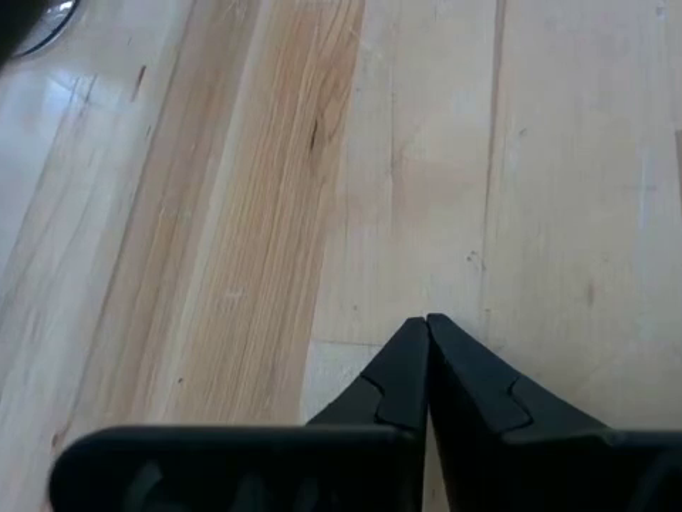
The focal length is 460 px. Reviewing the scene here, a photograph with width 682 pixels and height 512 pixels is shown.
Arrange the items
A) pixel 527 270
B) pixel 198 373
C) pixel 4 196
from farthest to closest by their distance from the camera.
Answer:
pixel 4 196
pixel 198 373
pixel 527 270

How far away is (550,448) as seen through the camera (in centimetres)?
4.3

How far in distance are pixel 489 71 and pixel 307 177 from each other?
0.056 metres

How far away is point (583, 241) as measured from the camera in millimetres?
97

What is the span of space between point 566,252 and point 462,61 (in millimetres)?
59

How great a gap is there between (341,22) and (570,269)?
0.101m

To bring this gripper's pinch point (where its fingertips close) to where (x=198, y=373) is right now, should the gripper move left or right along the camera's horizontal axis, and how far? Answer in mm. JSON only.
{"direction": "left", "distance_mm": 60}

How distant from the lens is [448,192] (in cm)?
11.3

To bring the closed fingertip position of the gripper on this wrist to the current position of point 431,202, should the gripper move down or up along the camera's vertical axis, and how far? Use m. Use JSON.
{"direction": "up", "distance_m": 0.033}

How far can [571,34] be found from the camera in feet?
0.362

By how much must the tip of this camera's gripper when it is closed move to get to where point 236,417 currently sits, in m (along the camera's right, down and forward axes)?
(-0.048, 0.022, 0.014)

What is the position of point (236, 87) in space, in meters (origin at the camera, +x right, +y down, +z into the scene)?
(-0.033, -0.054, 0.153)

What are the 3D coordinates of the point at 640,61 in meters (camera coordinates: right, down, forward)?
(0.071, -0.046, 0.102)

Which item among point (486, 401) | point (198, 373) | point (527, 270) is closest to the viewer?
point (486, 401)

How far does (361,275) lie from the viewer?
0.117 metres

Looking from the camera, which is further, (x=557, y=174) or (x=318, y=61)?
(x=318, y=61)

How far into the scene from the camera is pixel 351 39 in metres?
0.138

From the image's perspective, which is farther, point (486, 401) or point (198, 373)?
point (198, 373)

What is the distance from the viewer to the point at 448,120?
0.387ft

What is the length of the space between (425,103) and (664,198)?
2.46 inches

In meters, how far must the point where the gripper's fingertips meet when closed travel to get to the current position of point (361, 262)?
0.027

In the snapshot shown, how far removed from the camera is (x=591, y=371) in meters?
0.090

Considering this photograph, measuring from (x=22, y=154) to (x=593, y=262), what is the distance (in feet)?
0.673

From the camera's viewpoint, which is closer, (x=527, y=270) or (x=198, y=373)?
(x=527, y=270)

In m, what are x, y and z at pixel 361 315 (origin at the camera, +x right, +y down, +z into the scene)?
(0.005, 0.015, 0.115)

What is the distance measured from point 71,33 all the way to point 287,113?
0.120 m

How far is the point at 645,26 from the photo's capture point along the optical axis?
103 millimetres
